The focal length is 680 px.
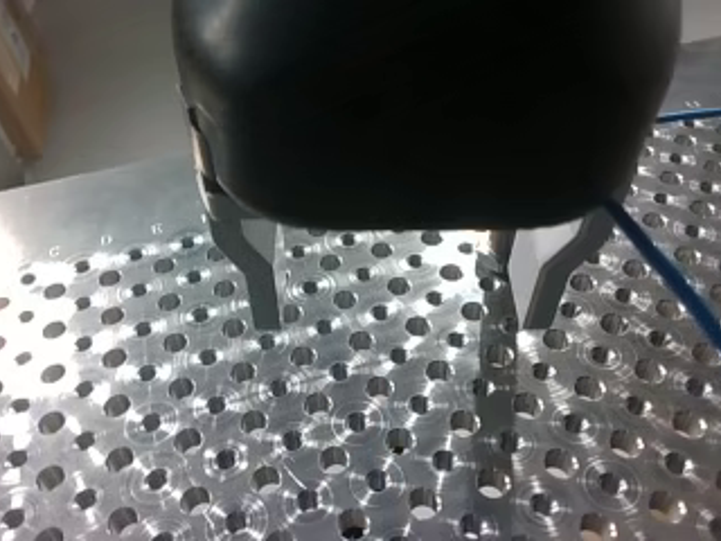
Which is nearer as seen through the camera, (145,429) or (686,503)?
(686,503)

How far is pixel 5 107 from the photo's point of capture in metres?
1.349

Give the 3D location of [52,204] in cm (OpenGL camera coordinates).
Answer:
(-13.1, 2.8, -29.1)

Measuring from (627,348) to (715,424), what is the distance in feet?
0.110

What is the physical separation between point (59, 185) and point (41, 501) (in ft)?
0.507

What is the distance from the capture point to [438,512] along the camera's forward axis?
0.602 ft

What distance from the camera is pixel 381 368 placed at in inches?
8.63

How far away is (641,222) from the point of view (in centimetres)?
26.0

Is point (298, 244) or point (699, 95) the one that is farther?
point (699, 95)

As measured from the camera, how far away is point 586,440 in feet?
0.643

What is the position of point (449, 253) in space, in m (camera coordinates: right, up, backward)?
(0.033, 0.006, -0.255)

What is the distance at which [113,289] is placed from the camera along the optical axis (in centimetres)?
25.2

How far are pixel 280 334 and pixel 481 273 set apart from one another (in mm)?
75

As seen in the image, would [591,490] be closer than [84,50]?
Yes

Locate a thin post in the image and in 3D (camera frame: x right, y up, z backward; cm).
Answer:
(496, 258), at (4.9, 0.4, -24.7)

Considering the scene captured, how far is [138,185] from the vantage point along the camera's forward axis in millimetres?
297

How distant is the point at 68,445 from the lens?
20.6 cm

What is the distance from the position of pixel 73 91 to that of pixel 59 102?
5.2cm
